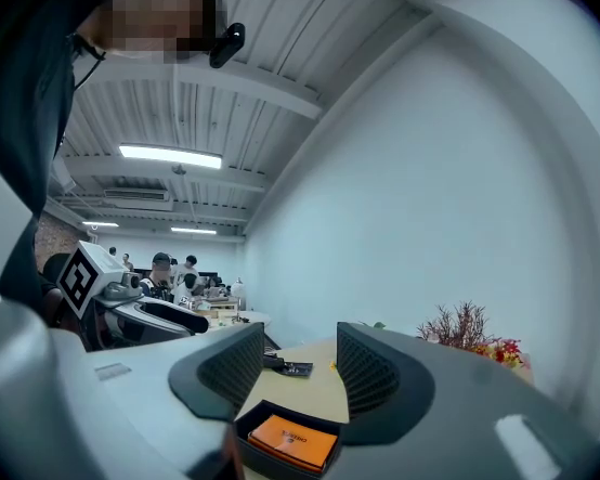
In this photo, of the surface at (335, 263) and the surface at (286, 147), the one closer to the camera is the surface at (335, 263).
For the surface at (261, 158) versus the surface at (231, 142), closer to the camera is the surface at (231, 142).
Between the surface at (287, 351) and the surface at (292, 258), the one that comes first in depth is the surface at (287, 351).
